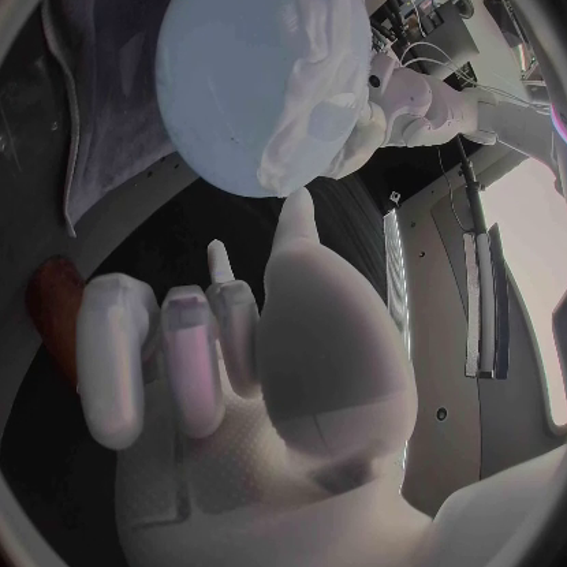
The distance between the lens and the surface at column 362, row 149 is 235 millimeters.
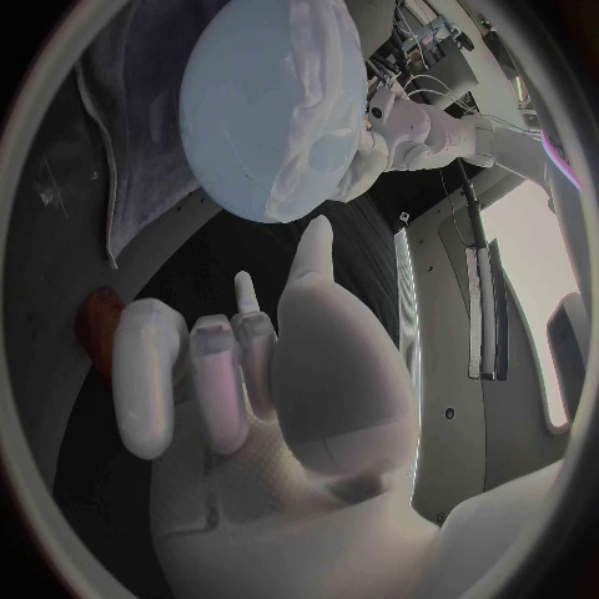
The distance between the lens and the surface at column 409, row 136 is 185 millimeters.
